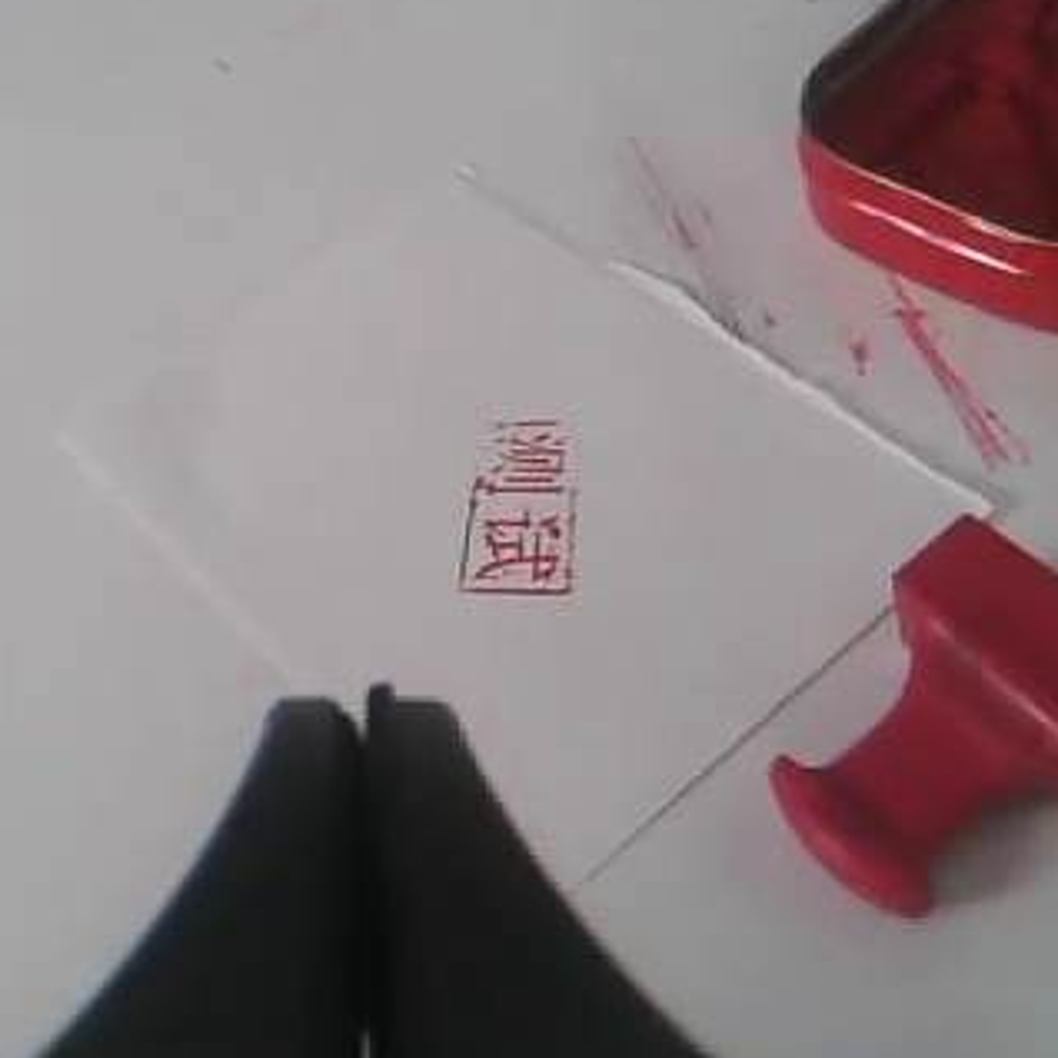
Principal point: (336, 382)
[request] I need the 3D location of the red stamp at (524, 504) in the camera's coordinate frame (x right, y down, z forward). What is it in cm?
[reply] 3.2, 2.2, 28.9
